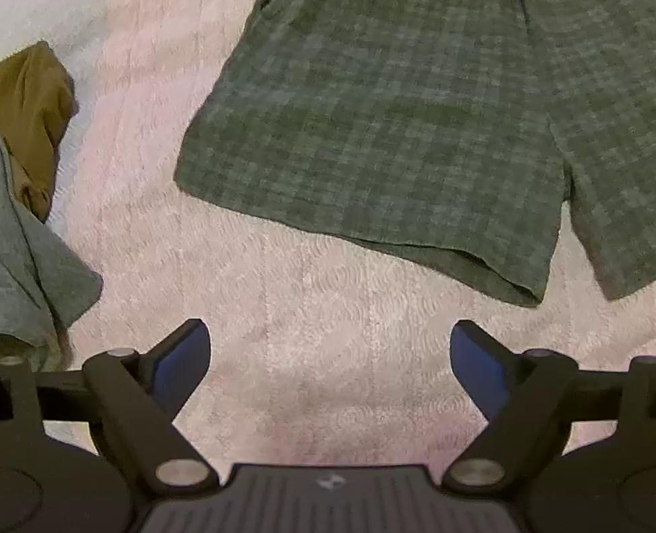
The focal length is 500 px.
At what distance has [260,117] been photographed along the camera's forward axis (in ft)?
1.187

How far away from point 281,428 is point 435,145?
0.225 meters

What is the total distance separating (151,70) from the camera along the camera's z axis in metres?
0.395

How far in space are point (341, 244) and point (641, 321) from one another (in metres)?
0.223

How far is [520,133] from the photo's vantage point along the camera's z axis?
1.102 ft

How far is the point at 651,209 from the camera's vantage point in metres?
0.310

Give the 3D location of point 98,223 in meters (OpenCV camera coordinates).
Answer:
(-0.184, -0.031, 0.373)

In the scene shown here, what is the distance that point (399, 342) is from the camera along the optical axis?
1.076 feet

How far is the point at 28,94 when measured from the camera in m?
0.387

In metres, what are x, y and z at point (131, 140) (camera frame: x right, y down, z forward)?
(-0.163, -0.101, 0.384)

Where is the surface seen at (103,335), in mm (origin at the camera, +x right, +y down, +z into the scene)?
(-170, 56, 355)

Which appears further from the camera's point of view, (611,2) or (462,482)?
(611,2)

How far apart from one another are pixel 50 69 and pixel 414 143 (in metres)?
0.338

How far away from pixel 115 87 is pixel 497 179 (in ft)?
1.077

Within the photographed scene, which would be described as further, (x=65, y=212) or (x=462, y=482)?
(x=65, y=212)

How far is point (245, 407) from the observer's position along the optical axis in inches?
13.31

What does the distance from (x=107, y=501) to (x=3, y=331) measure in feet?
1.054

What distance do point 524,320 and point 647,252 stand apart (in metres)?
0.106

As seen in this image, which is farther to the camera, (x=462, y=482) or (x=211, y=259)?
(x=211, y=259)

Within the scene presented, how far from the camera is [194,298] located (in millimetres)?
352

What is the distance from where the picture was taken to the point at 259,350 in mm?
339
